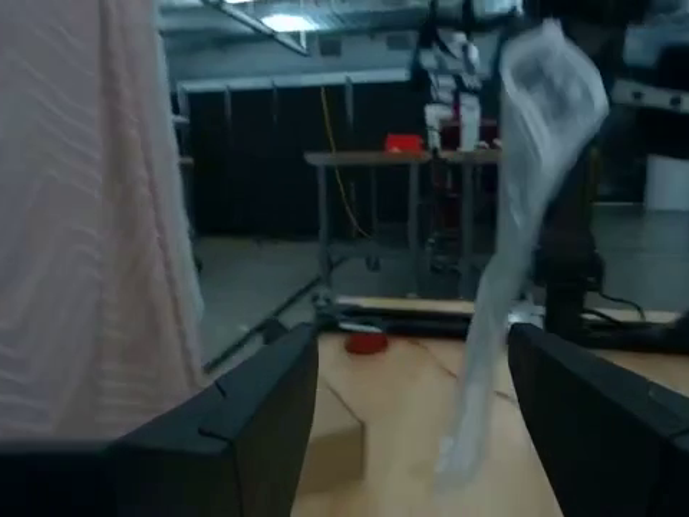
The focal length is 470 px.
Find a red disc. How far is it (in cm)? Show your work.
Location: (365, 343)
Edges: (346, 343), (386, 343)
Size in pixels = 386 - 346 = 40 px
Real size ~ 5.7 cm
Depth = focal length * real size / size in pixels = 470 * 5.7 / 40 = 67.0 cm
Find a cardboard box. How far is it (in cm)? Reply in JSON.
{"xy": [333, 461], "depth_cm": 38.5}
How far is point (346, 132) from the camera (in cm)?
458.4
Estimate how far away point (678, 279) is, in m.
3.294
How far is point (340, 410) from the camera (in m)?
0.412
